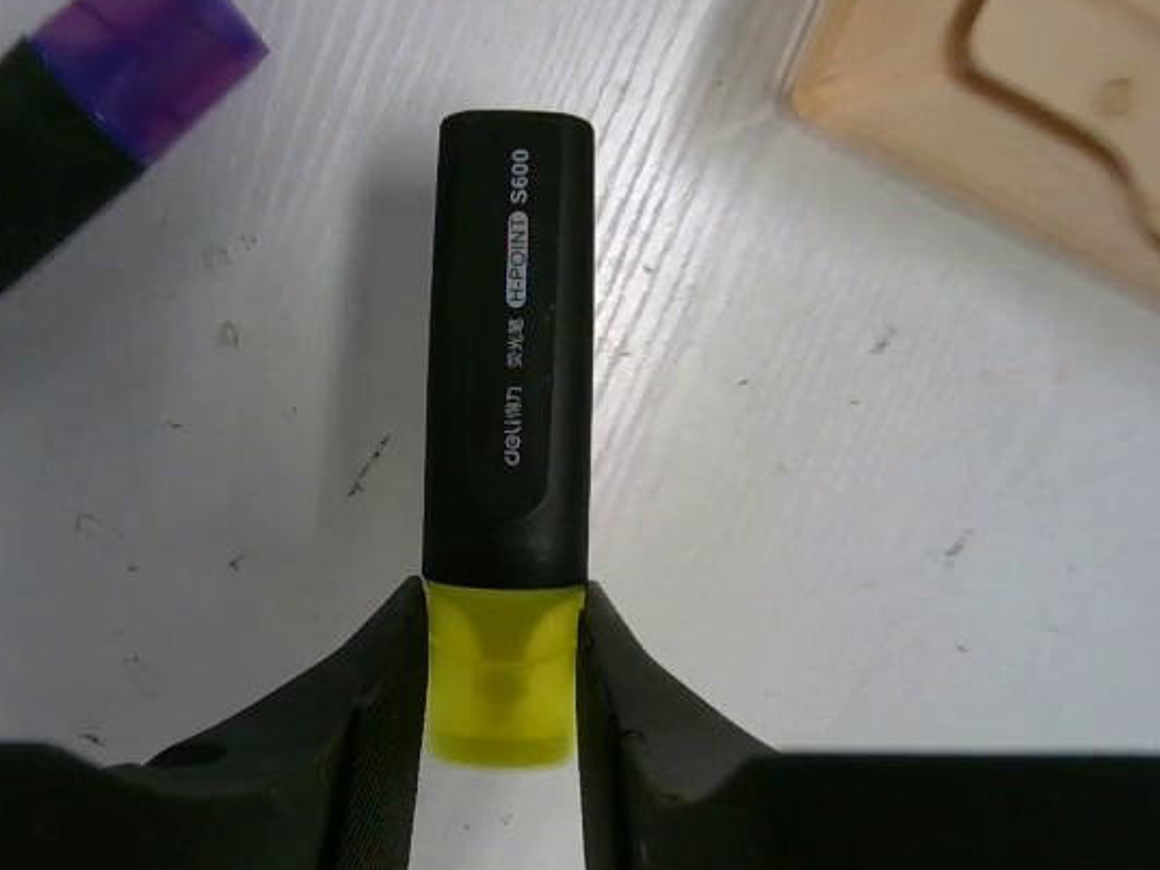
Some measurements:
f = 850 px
Judging by eye, the purple cap is 0.147 m from the camera.
Based on the photo, the length of the yellow-ended marker is estimated at 0.104 m.
Edge to edge, the yellow-ended marker spans 0.026 m.
